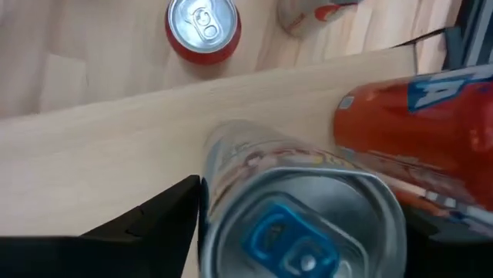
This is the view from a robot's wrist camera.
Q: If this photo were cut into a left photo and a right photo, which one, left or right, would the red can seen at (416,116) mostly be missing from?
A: left
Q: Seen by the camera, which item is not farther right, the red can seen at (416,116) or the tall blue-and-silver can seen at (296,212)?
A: the tall blue-and-silver can
